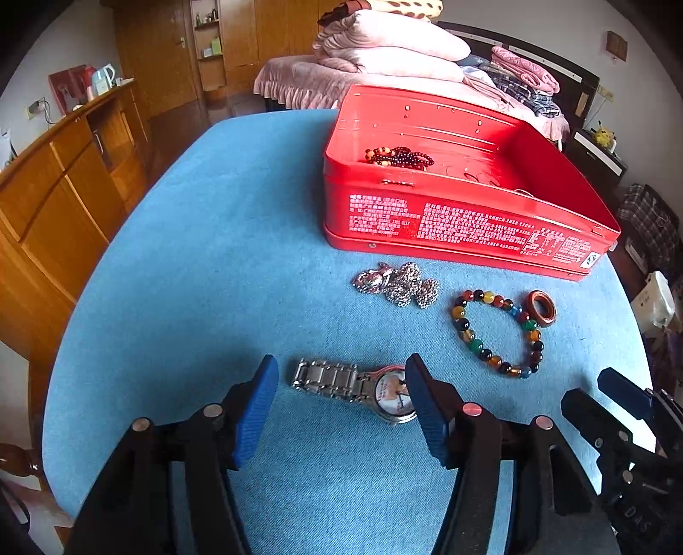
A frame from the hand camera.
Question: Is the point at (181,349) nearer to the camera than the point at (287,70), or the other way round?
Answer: the point at (181,349)

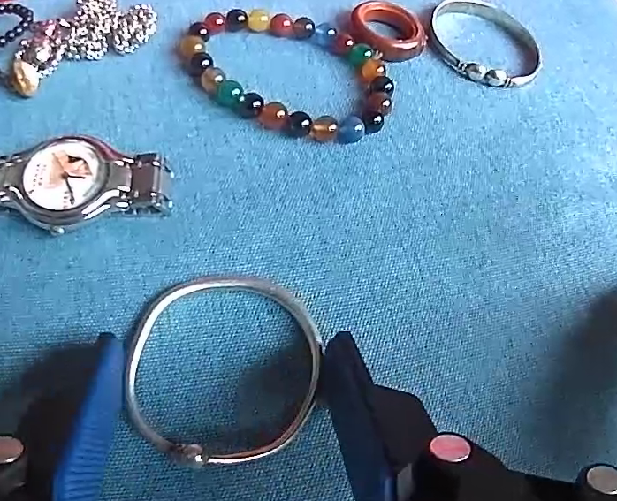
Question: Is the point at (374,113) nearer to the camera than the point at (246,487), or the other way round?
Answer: the point at (246,487)

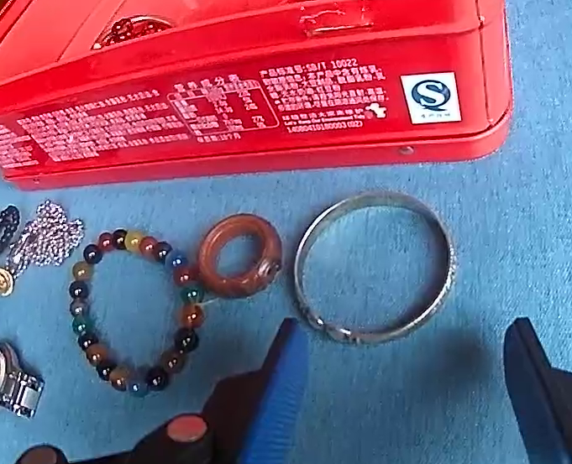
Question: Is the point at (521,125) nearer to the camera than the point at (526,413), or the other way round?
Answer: the point at (526,413)

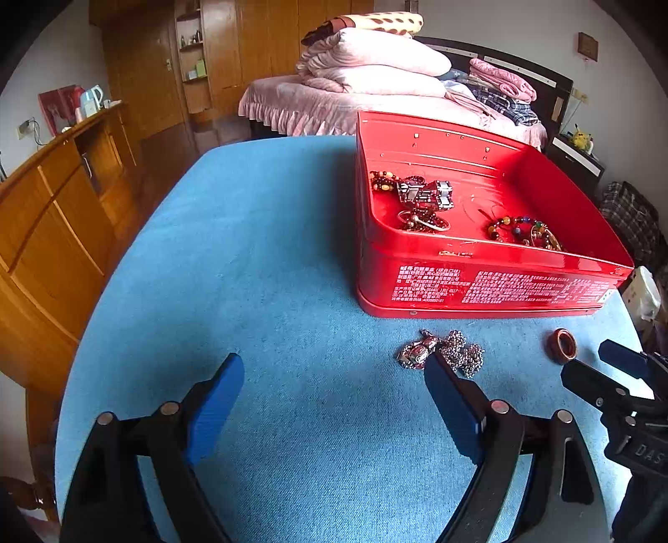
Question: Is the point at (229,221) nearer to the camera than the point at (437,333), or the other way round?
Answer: the point at (437,333)

